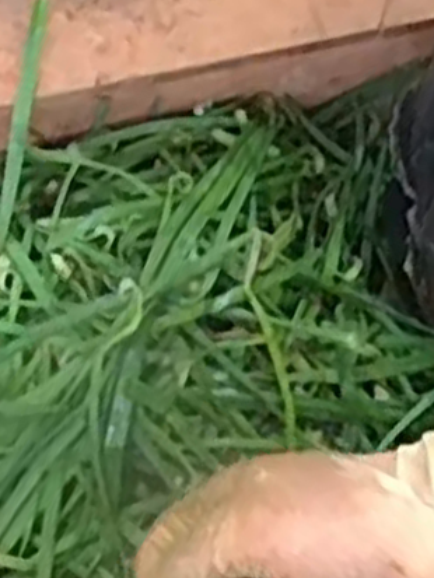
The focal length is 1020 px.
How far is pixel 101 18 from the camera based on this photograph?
61.1cm

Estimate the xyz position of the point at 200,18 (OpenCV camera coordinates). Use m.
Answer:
(-0.009, -0.164, 0.609)

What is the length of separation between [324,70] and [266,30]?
8.3 centimetres

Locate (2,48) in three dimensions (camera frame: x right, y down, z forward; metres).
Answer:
(-0.129, -0.145, 0.600)

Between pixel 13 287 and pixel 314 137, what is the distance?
0.813 feet

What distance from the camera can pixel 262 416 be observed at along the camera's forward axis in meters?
0.596

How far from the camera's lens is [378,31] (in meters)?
0.620

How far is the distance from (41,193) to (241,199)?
5.19 inches

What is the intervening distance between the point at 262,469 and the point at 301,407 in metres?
0.226

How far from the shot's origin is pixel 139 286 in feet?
1.857

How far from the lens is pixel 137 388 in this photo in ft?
1.862

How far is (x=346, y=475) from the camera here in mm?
362

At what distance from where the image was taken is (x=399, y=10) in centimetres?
62.4

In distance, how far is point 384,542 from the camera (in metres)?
0.349

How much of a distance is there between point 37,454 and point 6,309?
3.34 inches

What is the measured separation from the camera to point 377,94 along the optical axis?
710 millimetres

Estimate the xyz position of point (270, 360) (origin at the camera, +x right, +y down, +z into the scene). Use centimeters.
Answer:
(3.1, 4.0, 60.0)

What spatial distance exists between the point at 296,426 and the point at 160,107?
242mm
